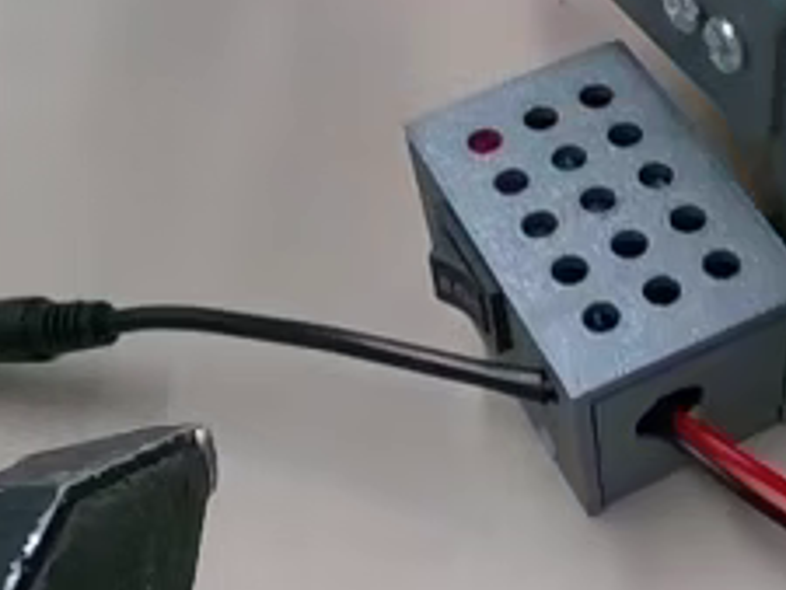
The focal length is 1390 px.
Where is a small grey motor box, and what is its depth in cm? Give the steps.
Position in the image: (609, 281)
Endpoints: (490, 346), (732, 180)
Size in pixels = √((732 − 490)² + (346 − 180)²) = 293 px
True size ≈ 4.3 cm
Distance = focal length × true size ÷ size in pixels = 1390 × 4.3 ÷ 293 = 20.4 cm
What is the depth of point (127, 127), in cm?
25.9
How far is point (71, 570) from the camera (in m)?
0.073
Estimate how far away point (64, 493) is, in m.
0.076
